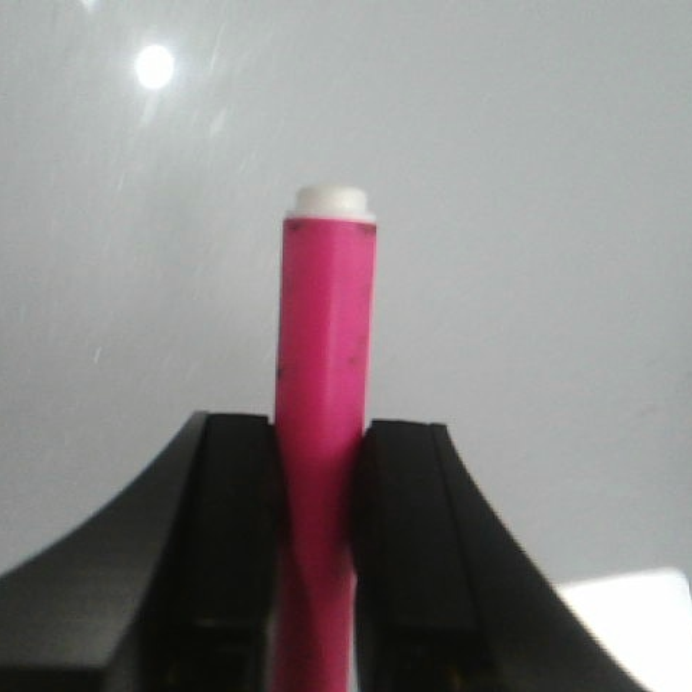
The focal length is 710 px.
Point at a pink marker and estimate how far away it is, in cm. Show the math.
Pixel: (329, 231)
Edge pixels: (278, 437), (359, 441)
Span in the image = √((359 − 278)² + (441 − 437)²) = 81 px
Physical span ≈ 1.2 cm
Distance = focal length × physical span / span in the image = 710 × 1.2 / 81 = 10.5 cm
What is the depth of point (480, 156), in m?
0.19
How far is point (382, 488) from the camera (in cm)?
9.4
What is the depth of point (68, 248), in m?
0.18
